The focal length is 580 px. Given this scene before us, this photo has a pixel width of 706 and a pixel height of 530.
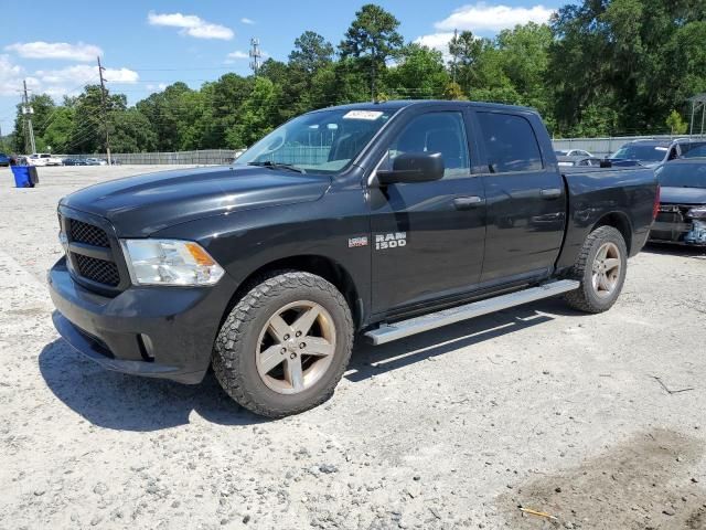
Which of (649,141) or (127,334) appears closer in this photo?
(127,334)

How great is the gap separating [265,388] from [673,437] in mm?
2429

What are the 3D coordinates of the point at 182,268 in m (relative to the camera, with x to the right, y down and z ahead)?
(-0.92, 0.02, 3.16)

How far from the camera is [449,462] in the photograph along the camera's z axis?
3.16 metres

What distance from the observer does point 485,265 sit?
464 cm

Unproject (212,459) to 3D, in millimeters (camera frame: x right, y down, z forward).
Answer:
(-766, 1060, 3176)

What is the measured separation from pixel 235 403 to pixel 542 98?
7724 centimetres

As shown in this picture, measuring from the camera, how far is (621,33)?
147 feet

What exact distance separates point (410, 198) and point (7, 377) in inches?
126

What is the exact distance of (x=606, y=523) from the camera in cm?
265

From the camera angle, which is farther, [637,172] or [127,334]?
[637,172]

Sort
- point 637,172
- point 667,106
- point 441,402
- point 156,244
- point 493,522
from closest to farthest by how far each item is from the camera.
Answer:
point 493,522, point 156,244, point 441,402, point 637,172, point 667,106

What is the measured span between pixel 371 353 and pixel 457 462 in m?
1.71

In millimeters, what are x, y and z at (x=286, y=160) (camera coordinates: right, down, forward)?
(-507, -792, 4430)

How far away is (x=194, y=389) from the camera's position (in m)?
4.07

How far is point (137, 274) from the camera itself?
3.18 metres

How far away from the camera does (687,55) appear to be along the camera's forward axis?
43.9 meters

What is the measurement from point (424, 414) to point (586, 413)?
104 cm

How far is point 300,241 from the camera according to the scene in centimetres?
352

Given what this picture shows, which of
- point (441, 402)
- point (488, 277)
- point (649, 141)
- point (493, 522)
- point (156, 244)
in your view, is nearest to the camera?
point (493, 522)

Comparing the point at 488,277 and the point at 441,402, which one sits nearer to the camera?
the point at 441,402

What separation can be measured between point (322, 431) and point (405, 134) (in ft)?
6.96

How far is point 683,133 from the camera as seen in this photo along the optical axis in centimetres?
4306
